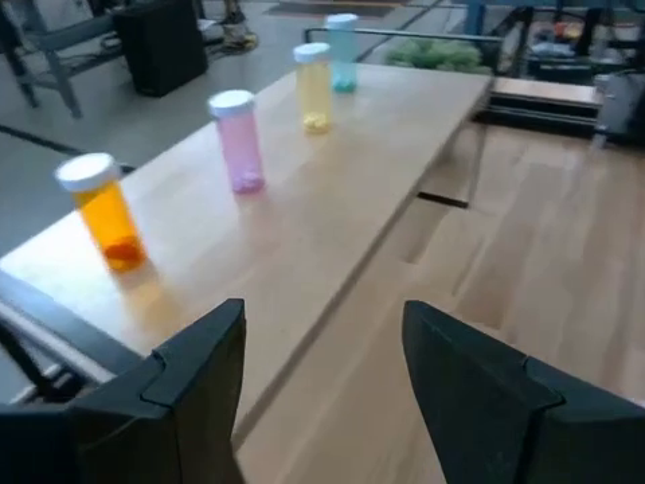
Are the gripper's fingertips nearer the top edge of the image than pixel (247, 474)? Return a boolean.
true
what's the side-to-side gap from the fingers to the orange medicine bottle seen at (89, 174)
left by 10.6 centimetres
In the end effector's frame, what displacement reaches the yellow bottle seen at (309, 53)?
right by 0.1 centimetres; up by 7.9 centimetres; forward by 25.0 centimetres
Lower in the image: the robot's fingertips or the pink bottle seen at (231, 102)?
the robot's fingertips
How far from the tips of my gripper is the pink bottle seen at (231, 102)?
roughly 18.2 centimetres
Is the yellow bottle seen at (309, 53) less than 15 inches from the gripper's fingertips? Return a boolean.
true
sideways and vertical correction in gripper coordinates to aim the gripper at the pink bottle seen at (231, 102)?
left by 4.6 centimetres; up by 4.7 centimetres
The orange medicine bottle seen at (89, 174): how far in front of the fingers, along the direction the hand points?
roughly 10.5 centimetres
